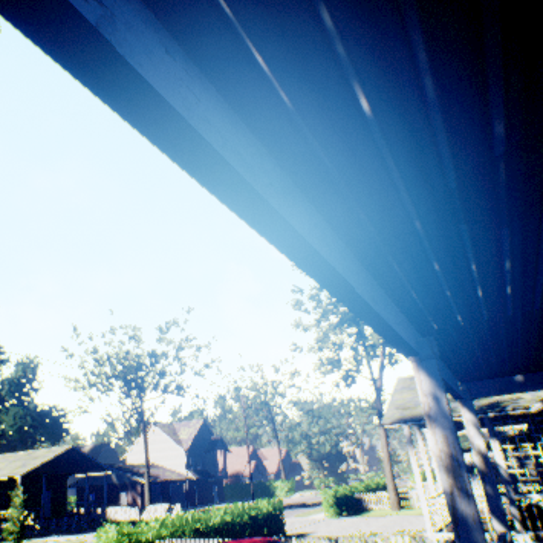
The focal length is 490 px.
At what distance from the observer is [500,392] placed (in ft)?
31.7

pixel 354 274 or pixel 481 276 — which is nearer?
pixel 354 274

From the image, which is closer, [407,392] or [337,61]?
[337,61]

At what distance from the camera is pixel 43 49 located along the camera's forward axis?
1.12 m

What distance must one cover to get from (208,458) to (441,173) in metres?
74.9

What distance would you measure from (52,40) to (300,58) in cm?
87

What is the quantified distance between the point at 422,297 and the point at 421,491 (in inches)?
590

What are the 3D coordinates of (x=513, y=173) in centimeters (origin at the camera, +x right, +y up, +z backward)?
(120, 51, -267)

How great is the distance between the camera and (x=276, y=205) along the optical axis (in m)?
2.07

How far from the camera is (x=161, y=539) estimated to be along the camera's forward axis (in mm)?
18384

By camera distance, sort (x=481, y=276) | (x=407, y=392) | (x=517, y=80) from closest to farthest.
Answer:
1. (x=517, y=80)
2. (x=481, y=276)
3. (x=407, y=392)

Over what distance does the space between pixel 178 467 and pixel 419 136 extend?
2811 inches

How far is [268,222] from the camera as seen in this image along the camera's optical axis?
2150mm

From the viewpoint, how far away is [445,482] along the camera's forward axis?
4.97m

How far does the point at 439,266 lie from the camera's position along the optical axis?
382cm

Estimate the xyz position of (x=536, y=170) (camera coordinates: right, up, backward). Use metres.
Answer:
(1.31, 0.52, -2.67)

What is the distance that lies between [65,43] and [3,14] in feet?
0.48

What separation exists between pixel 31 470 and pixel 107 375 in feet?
46.1

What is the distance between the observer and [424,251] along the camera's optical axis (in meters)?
3.50

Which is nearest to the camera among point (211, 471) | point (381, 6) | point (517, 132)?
point (381, 6)

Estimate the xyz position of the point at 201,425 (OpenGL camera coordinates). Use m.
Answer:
(-10.70, -22.40, -71.90)

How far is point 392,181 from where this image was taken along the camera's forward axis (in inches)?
101

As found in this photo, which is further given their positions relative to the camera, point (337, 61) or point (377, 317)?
point (377, 317)
